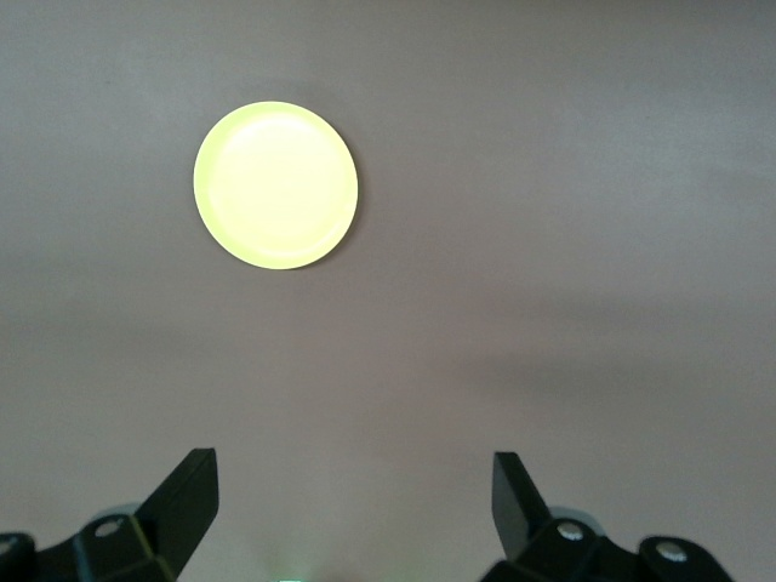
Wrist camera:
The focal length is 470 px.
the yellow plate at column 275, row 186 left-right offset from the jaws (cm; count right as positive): -11.8
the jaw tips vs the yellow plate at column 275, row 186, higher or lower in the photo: lower
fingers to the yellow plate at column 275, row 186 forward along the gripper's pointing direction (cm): 39.6
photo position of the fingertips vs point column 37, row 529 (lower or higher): higher
